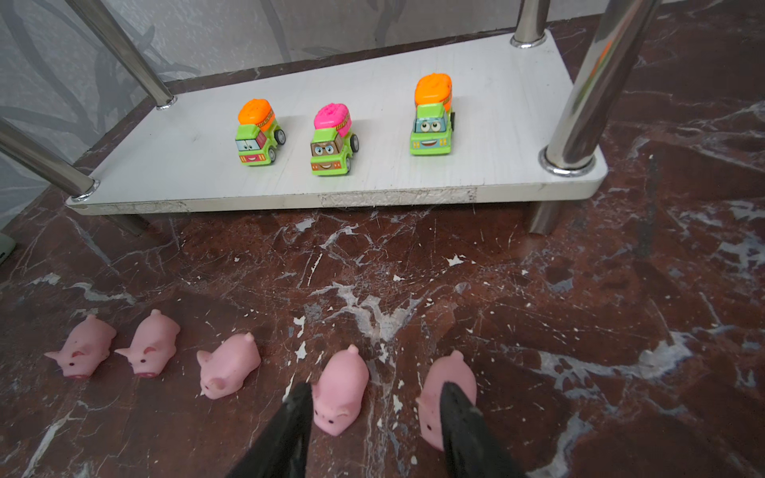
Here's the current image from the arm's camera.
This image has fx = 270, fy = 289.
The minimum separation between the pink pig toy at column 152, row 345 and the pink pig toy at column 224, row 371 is 1.9 inches.
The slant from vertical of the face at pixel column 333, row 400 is 81°.
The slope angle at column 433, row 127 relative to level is 70°.
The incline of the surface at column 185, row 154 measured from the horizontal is 1°.
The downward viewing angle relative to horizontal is 53°.
